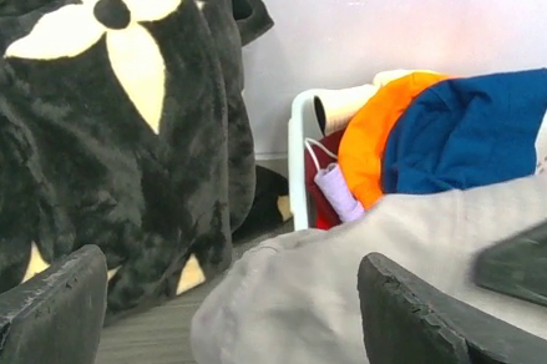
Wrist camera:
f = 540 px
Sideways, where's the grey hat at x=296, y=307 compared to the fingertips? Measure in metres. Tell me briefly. Best guess: 0.025 m right.
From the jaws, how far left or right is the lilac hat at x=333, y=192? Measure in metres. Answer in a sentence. I'd say 0.101 m right.
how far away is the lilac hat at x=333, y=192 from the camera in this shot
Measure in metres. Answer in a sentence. I'd estimate 0.557 m.
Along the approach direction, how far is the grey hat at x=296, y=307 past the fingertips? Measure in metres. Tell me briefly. 0.021 m in the pointing direction.
